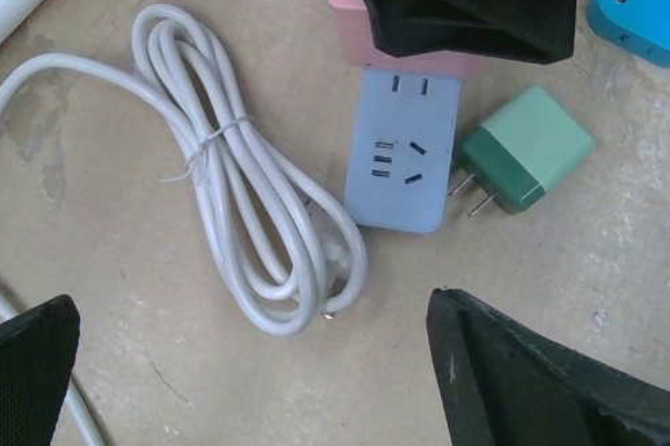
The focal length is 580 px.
Input: Someone behind the camera is looking at the pink socket cube @ (x=357, y=44). Which way should they turn their head to see the plug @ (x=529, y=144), right or left?
Options: right | left
Output: right
Input: Suppose the picture is rotated 270 degrees counterclockwise. Is the plug then in the bottom or top half?
Options: top | bottom
Output: bottom
